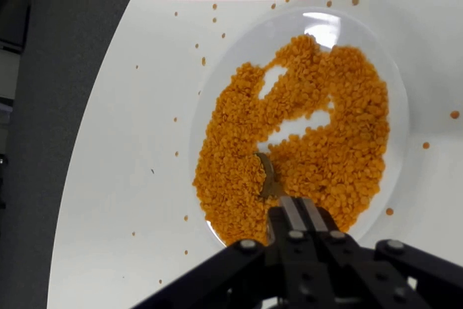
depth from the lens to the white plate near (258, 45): 28 cm
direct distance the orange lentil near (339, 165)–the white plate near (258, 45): 12 cm
